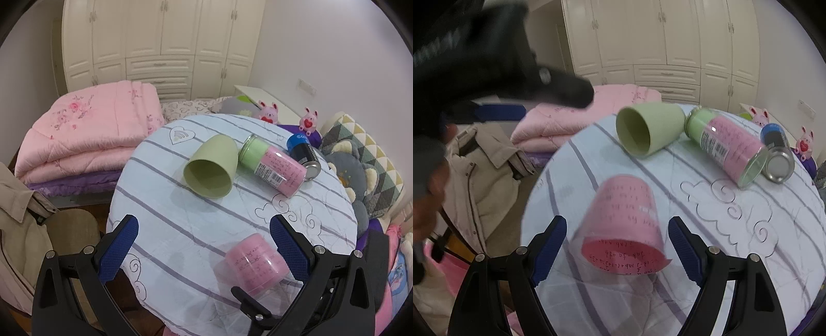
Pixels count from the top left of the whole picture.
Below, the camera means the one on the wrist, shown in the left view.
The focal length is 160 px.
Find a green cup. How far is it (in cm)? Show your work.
Pixel: (210, 167)
Endpoints: (203, 196), (219, 133)
Size in the image = √((219 - 203)² + (196 - 133)²) = 65 px
Physical size ≈ 11.2 cm
Distance = focal length · physical size / size in the image = 160 · 11.2 / 65 = 27.6 cm
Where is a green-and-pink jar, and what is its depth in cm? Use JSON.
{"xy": [271, 165], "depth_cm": 26.3}
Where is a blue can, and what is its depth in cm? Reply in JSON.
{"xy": [305, 155], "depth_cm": 29.7}
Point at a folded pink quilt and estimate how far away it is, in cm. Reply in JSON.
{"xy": [85, 137], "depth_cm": 56.4}
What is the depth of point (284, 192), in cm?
26.6
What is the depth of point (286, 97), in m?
1.347
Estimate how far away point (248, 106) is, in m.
1.227
